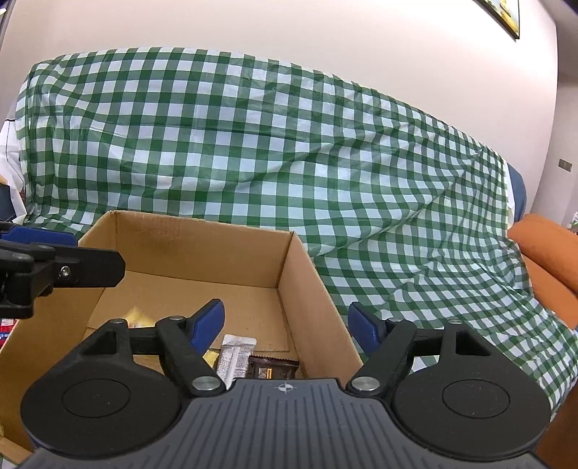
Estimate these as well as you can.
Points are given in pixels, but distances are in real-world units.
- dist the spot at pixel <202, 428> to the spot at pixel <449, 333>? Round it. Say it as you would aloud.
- Eight centimetres.
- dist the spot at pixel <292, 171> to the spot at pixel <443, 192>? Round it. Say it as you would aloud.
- Forty-five centimetres.
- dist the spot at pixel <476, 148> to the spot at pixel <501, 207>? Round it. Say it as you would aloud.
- Twenty-seven centimetres.
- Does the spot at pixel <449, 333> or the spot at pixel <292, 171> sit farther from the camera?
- The spot at pixel <292, 171>.
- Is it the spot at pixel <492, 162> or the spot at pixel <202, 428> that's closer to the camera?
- The spot at pixel <202, 428>.
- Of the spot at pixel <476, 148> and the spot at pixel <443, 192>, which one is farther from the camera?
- The spot at pixel <476, 148>.
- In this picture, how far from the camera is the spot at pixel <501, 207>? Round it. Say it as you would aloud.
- Eighty-five centimetres.
